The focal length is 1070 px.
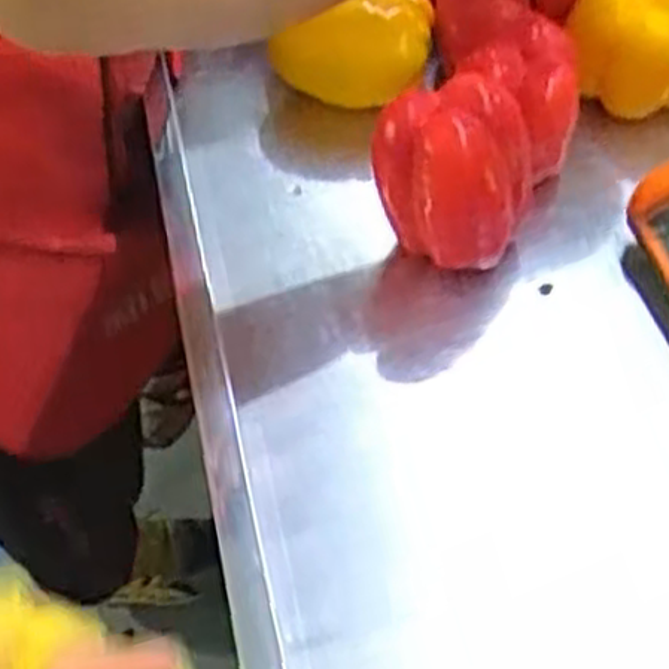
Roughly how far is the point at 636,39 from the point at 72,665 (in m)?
0.513

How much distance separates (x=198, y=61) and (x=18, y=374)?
0.250 m

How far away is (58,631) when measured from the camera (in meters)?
0.344

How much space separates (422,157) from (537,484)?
1.001 feet

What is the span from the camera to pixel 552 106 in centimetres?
61.8

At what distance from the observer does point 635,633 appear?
2.464ft

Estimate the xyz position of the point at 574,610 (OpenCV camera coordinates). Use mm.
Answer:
(167, 191, 754)

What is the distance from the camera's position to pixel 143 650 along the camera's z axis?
13.33 inches

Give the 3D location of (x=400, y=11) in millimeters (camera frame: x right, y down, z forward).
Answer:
(41, -205, 667)

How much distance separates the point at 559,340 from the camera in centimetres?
75.3

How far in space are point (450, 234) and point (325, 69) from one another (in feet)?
0.582

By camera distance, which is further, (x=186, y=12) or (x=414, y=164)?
(x=414, y=164)

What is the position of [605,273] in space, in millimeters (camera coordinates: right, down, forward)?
(187, -42, 735)

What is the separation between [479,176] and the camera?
1.841 feet

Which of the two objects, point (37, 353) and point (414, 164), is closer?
point (414, 164)

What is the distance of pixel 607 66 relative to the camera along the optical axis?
68.0cm

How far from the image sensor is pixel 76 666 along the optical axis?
0.335m

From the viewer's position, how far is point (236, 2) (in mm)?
510

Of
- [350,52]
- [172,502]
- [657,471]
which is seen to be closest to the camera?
[350,52]

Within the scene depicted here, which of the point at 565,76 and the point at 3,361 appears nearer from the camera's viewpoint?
the point at 565,76

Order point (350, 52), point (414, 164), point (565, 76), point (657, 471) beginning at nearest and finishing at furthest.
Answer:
point (414, 164) → point (565, 76) → point (350, 52) → point (657, 471)

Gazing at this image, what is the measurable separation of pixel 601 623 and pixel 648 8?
0.416 meters

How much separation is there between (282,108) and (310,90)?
2.4cm
